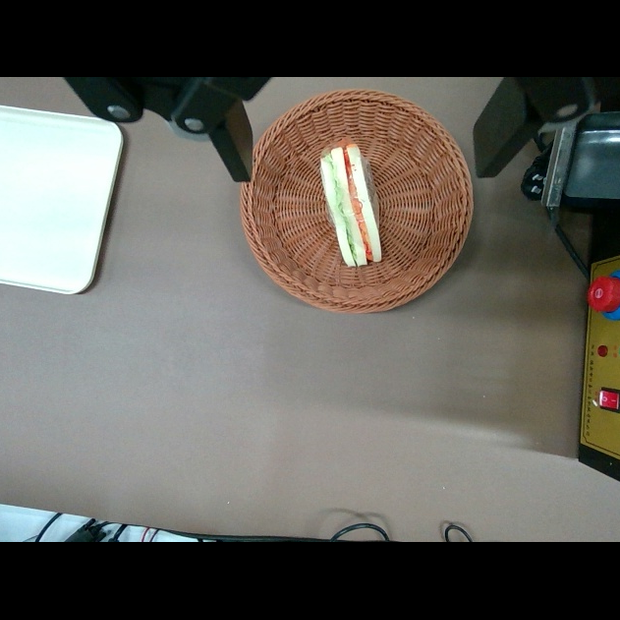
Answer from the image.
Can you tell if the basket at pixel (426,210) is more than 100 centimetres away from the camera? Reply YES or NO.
NO
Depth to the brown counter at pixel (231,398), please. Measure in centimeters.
Maybe 52.5 centimetres.
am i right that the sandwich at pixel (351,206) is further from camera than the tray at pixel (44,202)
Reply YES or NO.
NO
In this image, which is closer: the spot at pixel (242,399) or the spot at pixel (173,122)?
The spot at pixel (173,122).
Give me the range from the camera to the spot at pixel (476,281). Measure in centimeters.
Approximately 51.8 centimetres.
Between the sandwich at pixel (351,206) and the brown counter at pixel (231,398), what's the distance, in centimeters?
It comes to 30.0 centimetres.
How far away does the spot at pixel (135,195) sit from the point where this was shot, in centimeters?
I'd estimate 55.4 centimetres.
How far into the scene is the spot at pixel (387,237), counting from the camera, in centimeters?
Estimated at 51.1 centimetres.
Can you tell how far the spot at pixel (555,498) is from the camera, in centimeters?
Its depth is about 49.2 centimetres.
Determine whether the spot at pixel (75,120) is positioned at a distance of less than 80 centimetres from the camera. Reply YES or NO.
YES
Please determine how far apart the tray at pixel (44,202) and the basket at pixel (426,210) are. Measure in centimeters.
About 55.5 centimetres apart.
